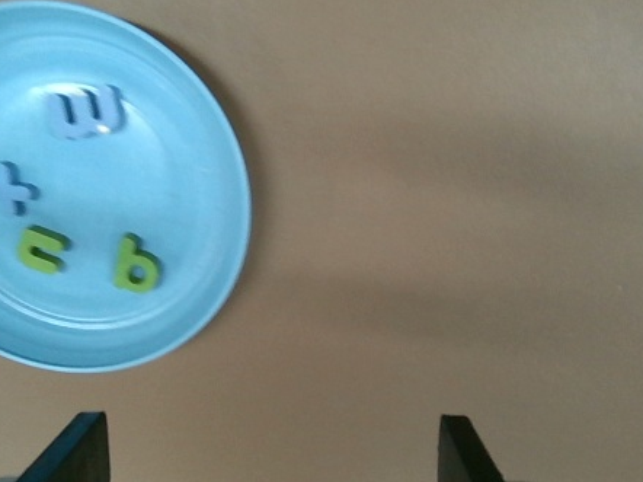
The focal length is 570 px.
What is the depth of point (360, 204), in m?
0.320
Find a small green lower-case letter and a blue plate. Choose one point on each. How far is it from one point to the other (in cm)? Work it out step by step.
Small green lower-case letter: pixel (137, 267), depth ≈ 32.4 cm
Blue plate: pixel (57, 169), depth ≈ 30.9 cm
Gap across the image ≈ 6.7 cm
Depth gap = 32.4 - 30.9 = 1.5 cm
Total distance = √(gap across the image² + depth gap²) = √(6.7² + 1.5²) = 6.9 cm
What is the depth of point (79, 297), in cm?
33.1
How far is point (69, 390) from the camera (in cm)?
35.8
